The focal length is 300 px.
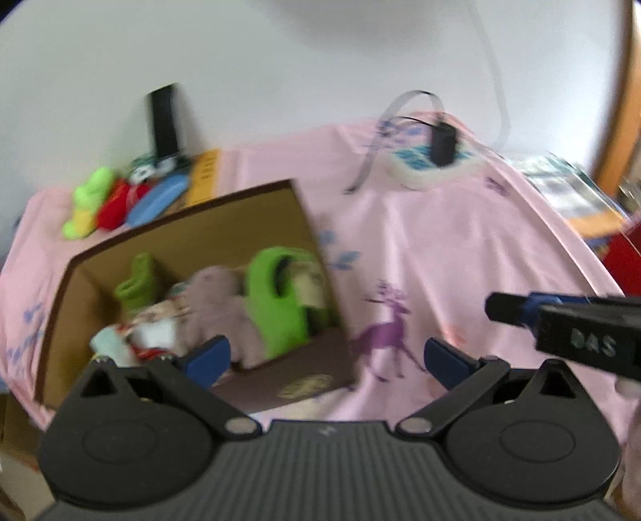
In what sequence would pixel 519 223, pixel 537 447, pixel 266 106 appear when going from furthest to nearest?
pixel 266 106 → pixel 519 223 → pixel 537 447

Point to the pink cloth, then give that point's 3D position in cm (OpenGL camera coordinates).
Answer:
(441,249), at (14.3, 2.0, -36.4)

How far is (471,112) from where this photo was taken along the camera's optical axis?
68.6 centimetres

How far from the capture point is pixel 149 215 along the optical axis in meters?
0.453

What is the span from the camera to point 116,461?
0.037m

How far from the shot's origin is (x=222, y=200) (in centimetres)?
30.8

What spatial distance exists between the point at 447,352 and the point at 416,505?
8.5 centimetres

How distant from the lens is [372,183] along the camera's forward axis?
475 mm

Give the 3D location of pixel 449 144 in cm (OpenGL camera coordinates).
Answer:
(18.2, 18.4, -40.3)

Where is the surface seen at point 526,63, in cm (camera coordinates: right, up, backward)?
(57.1, 58.6, -57.3)

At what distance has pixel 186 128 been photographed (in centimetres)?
57.0

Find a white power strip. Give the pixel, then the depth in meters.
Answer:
(431,168), 0.438 meters

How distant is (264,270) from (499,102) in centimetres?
83.9

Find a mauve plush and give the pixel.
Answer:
(216,305)

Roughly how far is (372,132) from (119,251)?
1.804 feet

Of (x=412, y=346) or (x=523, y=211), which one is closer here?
(x=412, y=346)

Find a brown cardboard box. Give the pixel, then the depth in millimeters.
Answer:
[188,225], 314 millimeters

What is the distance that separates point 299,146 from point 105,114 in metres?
0.476

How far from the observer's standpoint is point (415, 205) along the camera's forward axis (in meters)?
0.428

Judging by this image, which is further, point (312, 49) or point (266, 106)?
point (266, 106)

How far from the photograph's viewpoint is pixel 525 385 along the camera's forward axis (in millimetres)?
77
